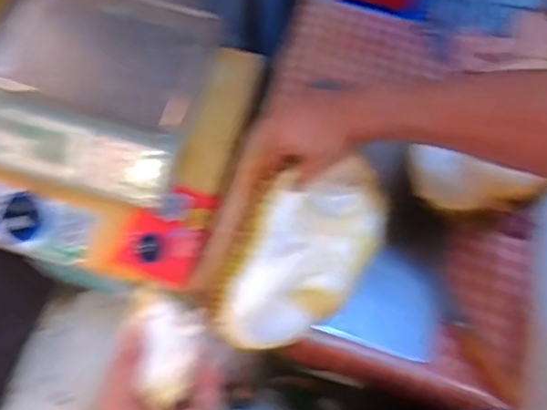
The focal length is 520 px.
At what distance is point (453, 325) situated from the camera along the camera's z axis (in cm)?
64.1

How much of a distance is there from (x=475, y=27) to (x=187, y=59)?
21.54 inches

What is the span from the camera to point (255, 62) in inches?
38.99

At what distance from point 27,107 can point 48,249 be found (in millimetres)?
222

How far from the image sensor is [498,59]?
2.573ft

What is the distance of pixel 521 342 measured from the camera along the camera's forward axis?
2.155 ft

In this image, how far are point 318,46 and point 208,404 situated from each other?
1.868 ft

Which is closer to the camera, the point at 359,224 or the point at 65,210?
the point at 359,224

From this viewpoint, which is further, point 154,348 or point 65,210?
point 65,210

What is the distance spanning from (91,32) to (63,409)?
935 millimetres

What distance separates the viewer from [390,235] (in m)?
0.639

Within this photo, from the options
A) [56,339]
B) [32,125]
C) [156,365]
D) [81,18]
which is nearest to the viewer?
[156,365]

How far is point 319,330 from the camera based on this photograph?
0.629 m

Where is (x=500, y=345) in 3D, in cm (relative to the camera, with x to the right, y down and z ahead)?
(26.9, 16.7, 64.9)

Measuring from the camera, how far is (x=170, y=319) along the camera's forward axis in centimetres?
38.8

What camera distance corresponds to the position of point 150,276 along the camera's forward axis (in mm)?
811

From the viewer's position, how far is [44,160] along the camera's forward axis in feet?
2.635

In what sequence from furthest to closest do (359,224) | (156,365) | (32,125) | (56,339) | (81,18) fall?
(56,339) → (81,18) → (32,125) → (359,224) → (156,365)

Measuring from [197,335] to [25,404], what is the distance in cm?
115.6

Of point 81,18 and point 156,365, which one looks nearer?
point 156,365

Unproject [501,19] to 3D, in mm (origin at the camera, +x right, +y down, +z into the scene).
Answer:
(360, -294, 827)

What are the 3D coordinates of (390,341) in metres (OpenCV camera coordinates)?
(0.136, 0.159, 0.631)

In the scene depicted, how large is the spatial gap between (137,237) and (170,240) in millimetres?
52
